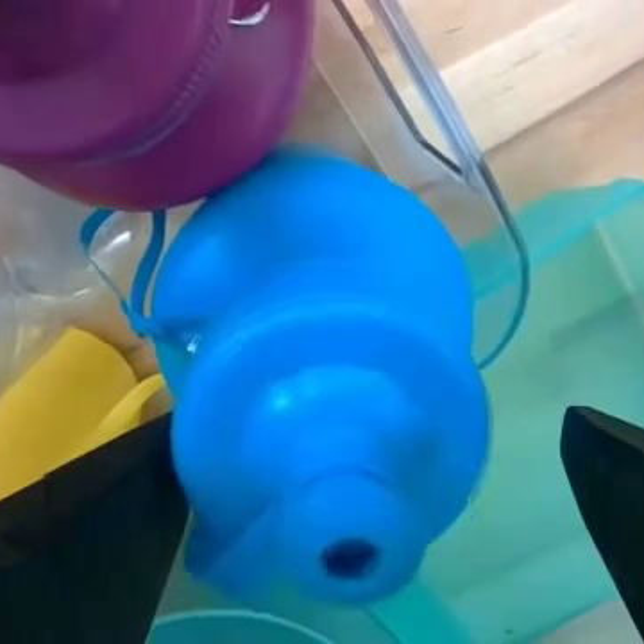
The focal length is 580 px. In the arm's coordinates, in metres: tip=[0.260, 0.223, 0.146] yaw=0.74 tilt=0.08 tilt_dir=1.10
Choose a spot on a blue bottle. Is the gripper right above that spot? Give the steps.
Blue bottle: pixel (333, 419)
Spot straight below the gripper: (331, 257)
Offset right in the picture ≈ -0.011 m
Offset up in the picture ≈ 0.017 m, after correcting for the viewing angle (in raw pixels, the point is below the landing spot)
Picture right, in the arm's axes = (cos(yaw), sin(yaw)) = (cos(0.74), sin(0.74)) = (0.738, 0.674)
Picture up, in the arm's axes = (-sin(yaw), cos(yaw)) = (-0.674, 0.738)
Move = offset right × picture right + offset up × picture up = -0.011 × (0.738, 0.674) + 0.017 × (-0.674, 0.738) = (-0.020, 0.005) m
New position = tip + move = (0.260, 0.223) + (-0.020, 0.005) = (0.240, 0.228) m
Length of the move = √((-0.020)² + 0.005²) = 0.021 m
Lined up (within 0.02 m)? 0.021 ≥ 0.02, so no
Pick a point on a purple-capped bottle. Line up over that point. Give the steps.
Purple-capped bottle: pixel (126, 97)
Spot straight below the gripper: (331, 257)
Offset right in the picture ≈ -0.036 m
Offset up in the picture ≈ 0.057 m
Picture right, in the arm's axes = (cos(yaw), sin(yaw)) = (cos(0.74), sin(0.74)) = (0.738, 0.674)
Picture up, in the arm's axes = (-sin(yaw), cos(yaw)) = (-0.674, 0.738)
Move = offset right × picture right + offset up × picture up = -0.036 × (0.738, 0.674) + 0.057 × (-0.674, 0.738) = (-0.065, 0.018) m
New position = tip + move = (0.260, 0.223) + (-0.065, 0.018) = (0.195, 0.241) m
Length of the move = √((-0.065)² + 0.018²) = 0.067 m
Lined up before moving (within 0.02 m)? 0.067 ≥ 0.02, so no
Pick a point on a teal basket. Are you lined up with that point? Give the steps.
Teal basket: pixel (632, 347)
Spot straight below the gripper: (331, 257)
Offset right in the picture ≈ 0.151 m
Offset up in the picture ≈ -0.048 m
Picture right, in the arm's axes = (cos(yaw), sin(yaw)) = (cos(0.74), sin(0.74)) = (0.738, 0.674)
Picture up, in the arm's axes = (-sin(yaw), cos(yaw)) = (-0.674, 0.738)
Move = offset right × picture right + offset up × picture up = 0.151 × (0.738, 0.674) + (-0.048) × (-0.674, 0.738) = (0.144, 0.066) m
New position = tip + move = (0.260, 0.223) + (0.144, 0.066) = (0.404, 0.289) m
Length of the move = √(0.144² + 0.066²) = 0.158 m
Lined up (within 0.02 m)? 0.158 ≥ 0.02, so no
